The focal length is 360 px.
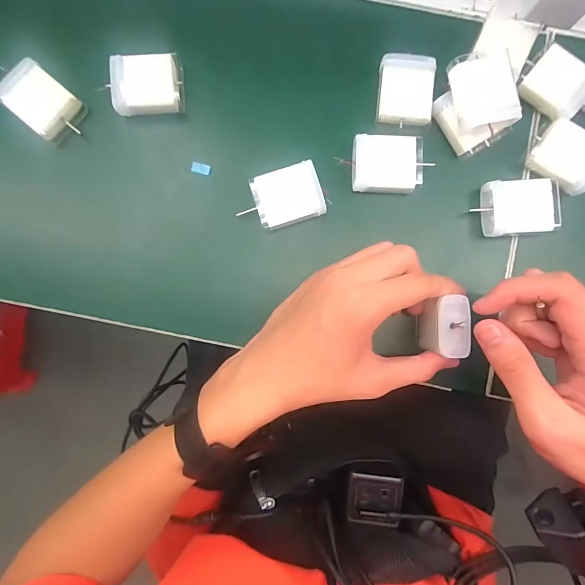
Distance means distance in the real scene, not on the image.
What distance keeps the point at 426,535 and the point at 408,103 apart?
36.3 cm

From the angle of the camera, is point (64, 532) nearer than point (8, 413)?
Yes

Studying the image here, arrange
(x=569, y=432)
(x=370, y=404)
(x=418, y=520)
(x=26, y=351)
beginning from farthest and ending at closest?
(x=26, y=351) → (x=370, y=404) → (x=418, y=520) → (x=569, y=432)

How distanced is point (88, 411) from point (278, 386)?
1166 mm

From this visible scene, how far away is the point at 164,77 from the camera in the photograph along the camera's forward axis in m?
0.28

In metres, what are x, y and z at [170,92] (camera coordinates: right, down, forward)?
(-0.092, -0.153, 0.277)

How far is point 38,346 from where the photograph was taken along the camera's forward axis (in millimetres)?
980

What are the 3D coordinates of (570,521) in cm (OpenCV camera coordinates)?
(18.9, 15.5, 24.4)

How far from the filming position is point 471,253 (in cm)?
28.9

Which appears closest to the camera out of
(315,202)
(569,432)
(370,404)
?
(569,432)

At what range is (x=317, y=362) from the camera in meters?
0.23

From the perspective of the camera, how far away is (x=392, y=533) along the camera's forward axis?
1.106 feet

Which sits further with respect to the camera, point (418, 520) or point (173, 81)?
point (418, 520)

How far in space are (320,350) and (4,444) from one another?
1.14m

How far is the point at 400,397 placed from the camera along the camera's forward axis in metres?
0.41

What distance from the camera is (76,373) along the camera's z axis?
1.10 meters

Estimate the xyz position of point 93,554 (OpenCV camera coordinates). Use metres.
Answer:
(-0.143, 0.189, 0.268)

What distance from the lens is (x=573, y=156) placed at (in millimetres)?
269

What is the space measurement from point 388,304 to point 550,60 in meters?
0.24

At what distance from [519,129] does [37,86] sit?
37.6 cm

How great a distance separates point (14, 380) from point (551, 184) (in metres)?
1.18

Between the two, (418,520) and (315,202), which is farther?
(418,520)

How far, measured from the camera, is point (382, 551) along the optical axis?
329 millimetres
